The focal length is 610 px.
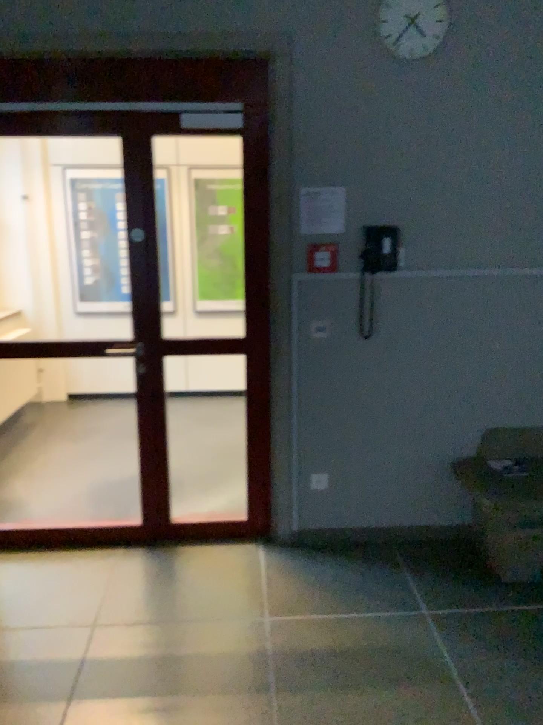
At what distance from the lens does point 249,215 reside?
2.94m

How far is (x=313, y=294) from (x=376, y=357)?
1.47ft

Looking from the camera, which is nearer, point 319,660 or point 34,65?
point 319,660

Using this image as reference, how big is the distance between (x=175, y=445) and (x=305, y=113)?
2750 mm

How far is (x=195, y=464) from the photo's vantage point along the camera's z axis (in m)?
4.26

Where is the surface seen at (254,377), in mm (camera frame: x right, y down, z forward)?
(-81, 113, 3102)

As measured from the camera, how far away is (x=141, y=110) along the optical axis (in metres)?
2.77

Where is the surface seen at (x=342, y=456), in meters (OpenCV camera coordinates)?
(0.37, 0.53, 3.17)

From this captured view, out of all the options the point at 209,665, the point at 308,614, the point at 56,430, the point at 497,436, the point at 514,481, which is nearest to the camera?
the point at 209,665

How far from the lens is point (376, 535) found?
10.6ft

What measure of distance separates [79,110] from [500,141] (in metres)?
1.95

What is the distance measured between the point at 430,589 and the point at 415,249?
5.21 ft

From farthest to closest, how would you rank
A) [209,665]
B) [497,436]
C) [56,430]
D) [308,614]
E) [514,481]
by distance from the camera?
1. [56,430]
2. [497,436]
3. [514,481]
4. [308,614]
5. [209,665]

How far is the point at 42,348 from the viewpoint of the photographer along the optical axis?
122 inches

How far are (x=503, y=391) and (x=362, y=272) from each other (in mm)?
962

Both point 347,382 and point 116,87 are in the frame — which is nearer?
point 116,87

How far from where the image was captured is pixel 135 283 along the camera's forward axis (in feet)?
9.80

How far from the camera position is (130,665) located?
2.32 meters

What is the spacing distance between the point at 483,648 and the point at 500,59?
253cm

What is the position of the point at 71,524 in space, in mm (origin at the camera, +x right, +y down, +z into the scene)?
(-1053, 892, 3213)

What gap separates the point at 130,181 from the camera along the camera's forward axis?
2.85 metres

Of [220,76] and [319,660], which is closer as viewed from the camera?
[319,660]

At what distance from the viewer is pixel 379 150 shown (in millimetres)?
2838
